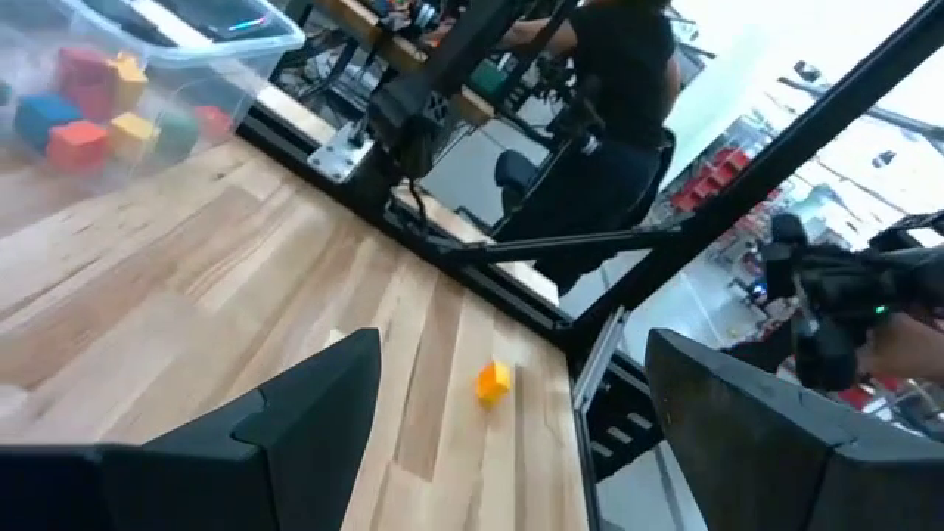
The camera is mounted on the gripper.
**Determine the lateral and vertical displacement of the end effector required to align it with the blue block at pixel (x=44, y=111) in the gripper frame. A rough figure will do.**
left: 329 millimetres and up: 46 millimetres

**How far do the arm's fingertips sit from the small orange block at pixel (x=493, y=384)? A rough figure will do.**
408 millimetres

**Along the gripper's forward direction, how far do the fingertips have left to the blue block at pixel (x=44, y=111)? A rough figure will do.**
271 millimetres

